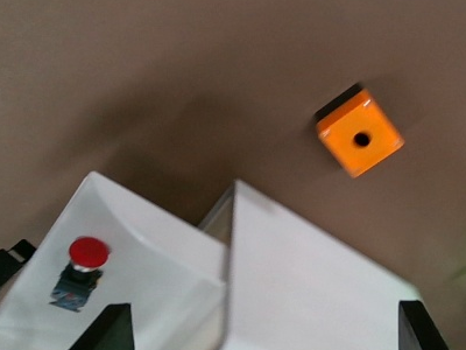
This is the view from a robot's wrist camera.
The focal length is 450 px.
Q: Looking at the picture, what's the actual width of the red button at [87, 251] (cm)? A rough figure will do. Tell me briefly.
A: Approximately 4cm.
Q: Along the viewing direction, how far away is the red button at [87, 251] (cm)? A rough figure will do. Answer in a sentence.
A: It's 47cm away.
